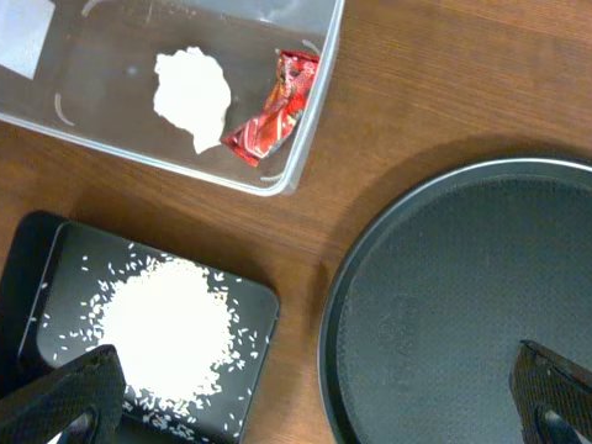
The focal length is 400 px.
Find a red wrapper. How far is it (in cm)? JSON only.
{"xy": [263, 133], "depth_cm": 37.4}
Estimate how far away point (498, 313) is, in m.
0.37
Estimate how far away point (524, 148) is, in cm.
37.6
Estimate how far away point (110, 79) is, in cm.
42.9
